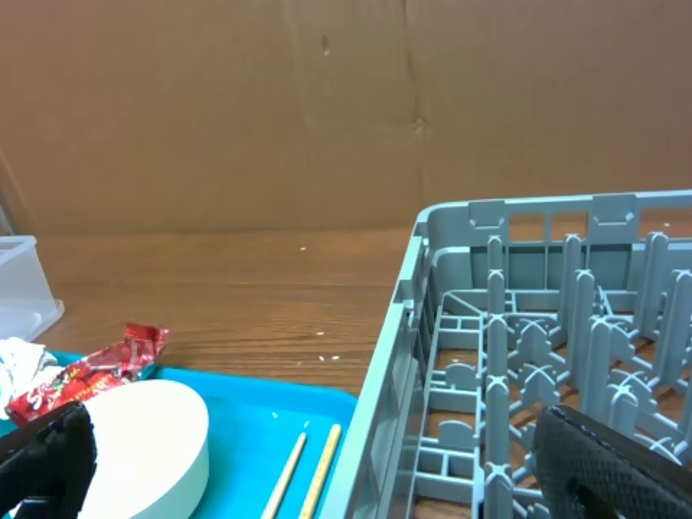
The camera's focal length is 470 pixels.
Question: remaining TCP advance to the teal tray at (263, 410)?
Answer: roughly 20.9 centimetres

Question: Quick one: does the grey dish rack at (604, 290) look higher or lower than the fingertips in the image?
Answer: higher

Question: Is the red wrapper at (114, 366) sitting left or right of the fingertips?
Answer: left

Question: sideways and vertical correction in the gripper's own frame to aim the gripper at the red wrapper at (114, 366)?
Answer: left 17.6 centimetres and down 18.5 centimetres

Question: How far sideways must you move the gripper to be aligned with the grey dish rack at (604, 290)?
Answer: right 24.3 centimetres

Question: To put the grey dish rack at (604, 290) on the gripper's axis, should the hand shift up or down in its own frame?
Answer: down

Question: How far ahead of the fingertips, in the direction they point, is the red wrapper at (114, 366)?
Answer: roughly 25.7 centimetres

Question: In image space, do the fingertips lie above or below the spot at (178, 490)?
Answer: above

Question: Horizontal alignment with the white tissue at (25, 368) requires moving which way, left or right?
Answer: left

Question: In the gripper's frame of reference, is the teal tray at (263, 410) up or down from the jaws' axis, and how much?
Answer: down 18.8 centimetres

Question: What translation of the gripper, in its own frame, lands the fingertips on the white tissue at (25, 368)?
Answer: left 25.7 centimetres, down 18.8 centimetres and forward 25.9 centimetres

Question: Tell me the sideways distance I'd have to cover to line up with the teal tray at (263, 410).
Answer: left 4.1 centimetres

